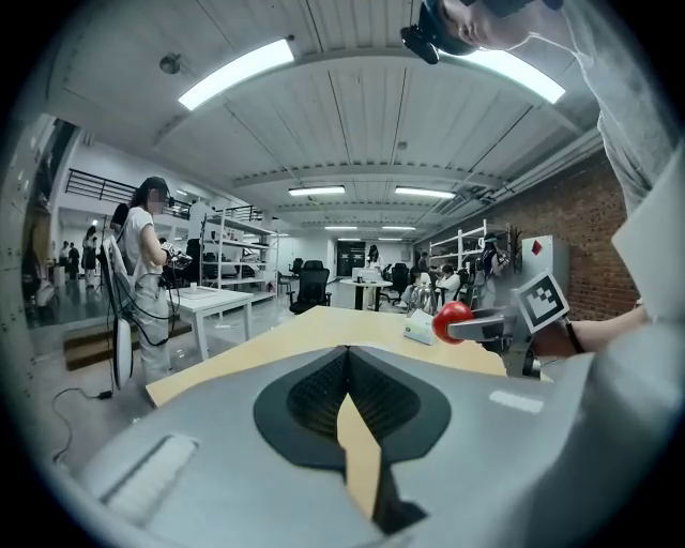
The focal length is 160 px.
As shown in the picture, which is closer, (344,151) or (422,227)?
(344,151)

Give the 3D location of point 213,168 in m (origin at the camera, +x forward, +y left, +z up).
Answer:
(2.294, 2.522, 1.975)

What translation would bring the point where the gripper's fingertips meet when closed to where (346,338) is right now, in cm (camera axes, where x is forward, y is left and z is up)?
(51.4, 0.1, -22.2)

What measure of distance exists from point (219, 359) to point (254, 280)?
3.40 meters

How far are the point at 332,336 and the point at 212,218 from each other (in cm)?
333.2

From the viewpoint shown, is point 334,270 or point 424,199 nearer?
point 424,199

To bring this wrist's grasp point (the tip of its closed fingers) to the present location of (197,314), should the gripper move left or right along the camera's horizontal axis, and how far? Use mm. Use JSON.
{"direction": "left", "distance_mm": 903}

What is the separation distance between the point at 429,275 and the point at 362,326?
3029 millimetres

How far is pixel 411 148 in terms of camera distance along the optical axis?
198.4 centimetres

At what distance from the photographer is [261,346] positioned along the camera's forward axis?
49.8 centimetres

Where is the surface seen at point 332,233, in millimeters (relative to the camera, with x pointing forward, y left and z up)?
(5289, 402, 1233)

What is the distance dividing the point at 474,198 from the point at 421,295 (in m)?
3.57

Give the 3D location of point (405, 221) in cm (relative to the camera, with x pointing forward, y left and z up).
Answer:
(487.1, -194.0, 159.6)

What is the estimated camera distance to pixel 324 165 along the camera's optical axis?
261.2 centimetres

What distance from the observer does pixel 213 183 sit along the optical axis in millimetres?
2464

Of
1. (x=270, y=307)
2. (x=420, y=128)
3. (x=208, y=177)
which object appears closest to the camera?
(x=420, y=128)

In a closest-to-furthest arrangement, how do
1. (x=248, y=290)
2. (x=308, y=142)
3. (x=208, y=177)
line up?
(x=308, y=142), (x=208, y=177), (x=248, y=290)

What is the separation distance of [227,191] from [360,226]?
379.1 centimetres

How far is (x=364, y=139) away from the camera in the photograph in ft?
6.30

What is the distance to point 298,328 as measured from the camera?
692 mm

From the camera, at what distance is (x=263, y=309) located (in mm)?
3279

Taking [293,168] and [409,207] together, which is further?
[409,207]

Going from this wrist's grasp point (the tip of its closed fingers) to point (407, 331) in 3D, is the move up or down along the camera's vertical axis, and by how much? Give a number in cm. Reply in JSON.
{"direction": "down", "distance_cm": 20.2}

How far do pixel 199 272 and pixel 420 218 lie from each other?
585.1 centimetres

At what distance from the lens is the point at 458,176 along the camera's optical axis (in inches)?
90.07

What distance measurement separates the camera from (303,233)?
5336mm

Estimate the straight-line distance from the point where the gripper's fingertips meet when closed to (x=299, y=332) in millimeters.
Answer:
611
